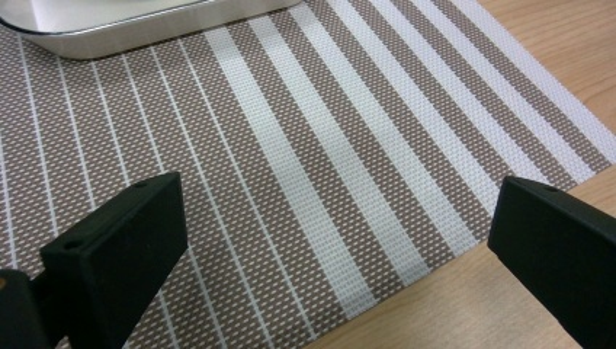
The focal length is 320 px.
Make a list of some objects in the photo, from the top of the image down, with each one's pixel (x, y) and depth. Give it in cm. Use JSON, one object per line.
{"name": "silver metal tray", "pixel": [76, 29], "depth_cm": 12.0}
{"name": "striped woven placemat", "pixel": [331, 156], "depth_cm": 12.8}

